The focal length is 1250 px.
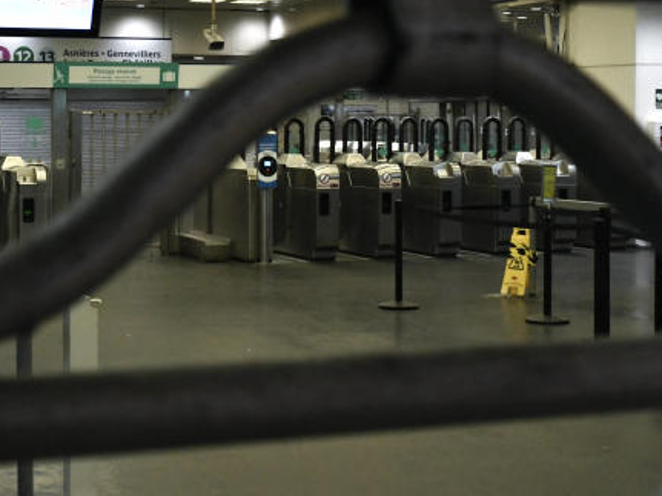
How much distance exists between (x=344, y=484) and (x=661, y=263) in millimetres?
3417

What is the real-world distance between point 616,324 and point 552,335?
0.60 meters

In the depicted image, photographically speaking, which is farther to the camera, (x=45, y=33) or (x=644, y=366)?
(x=45, y=33)

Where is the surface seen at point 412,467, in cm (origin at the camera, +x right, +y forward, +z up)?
(36, 559, -97)

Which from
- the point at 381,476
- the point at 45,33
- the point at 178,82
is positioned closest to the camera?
the point at 381,476

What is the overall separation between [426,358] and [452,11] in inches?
4.9

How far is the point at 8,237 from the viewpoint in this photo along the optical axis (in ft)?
49.6

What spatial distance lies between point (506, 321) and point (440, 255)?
17.3 feet

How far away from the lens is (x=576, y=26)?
1914cm

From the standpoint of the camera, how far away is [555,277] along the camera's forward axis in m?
12.5

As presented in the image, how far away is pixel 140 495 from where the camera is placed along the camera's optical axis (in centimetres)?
524

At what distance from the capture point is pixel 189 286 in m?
11.9

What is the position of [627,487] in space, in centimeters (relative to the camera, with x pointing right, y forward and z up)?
(124, 530, -100)

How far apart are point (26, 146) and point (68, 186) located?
9.31 m

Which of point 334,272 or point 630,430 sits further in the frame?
point 334,272

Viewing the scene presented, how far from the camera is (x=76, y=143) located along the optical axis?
14.9 meters

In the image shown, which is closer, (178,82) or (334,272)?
(334,272)

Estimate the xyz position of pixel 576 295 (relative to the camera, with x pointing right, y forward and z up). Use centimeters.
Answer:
(215, 1110, -42)

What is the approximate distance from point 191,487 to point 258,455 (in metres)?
0.54

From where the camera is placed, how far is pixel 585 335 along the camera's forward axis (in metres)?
8.86

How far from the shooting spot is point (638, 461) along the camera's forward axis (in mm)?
5697

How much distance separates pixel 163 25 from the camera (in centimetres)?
2493

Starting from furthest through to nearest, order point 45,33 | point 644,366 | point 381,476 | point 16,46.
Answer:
point 16,46 > point 45,33 > point 381,476 > point 644,366
